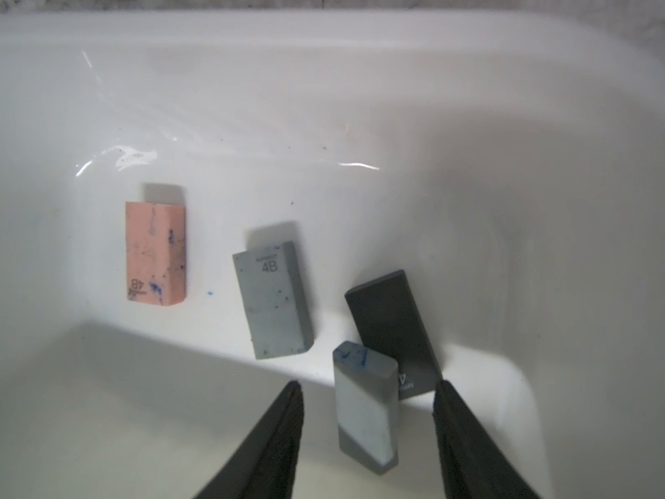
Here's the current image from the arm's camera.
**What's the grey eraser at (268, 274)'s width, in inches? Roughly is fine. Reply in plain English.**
roughly 1in

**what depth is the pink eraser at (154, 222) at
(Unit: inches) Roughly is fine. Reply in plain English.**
Roughly 5in from the viewpoint.

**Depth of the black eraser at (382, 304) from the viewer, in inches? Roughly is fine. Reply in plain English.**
4in from the camera.

